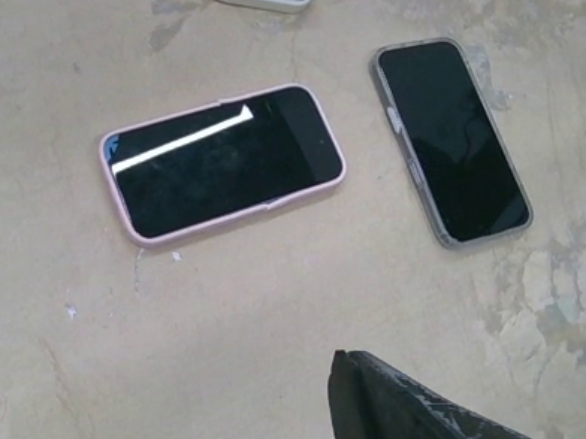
Prompt: Guess how far the surface at x=274, y=190 is from the lens.
Response: 40.6 centimeters from the camera.

Prompt: Out of the surface at x=235, y=309 and the surface at x=580, y=132, which is closer in?
Response: Closer: the surface at x=235, y=309

Prompt: Does the surface at x=573, y=436 or the surface at x=27, y=384 sit farther from the camera?
Response: It would be the surface at x=573, y=436.

Prompt: How far does the surface at x=417, y=242 lie from the point of view of this shot?
Response: Somewhere near 44.6 centimeters.

Prompt: If I drew a straight line from the surface at x=27, y=384 to the surface at x=417, y=242, how long would it be?
Response: Best guess: 26.4 centimeters.

Prompt: Could you estimate how far the surface at x=295, y=262 is from the camera?
Response: Roughly 40.9 centimeters from the viewpoint.

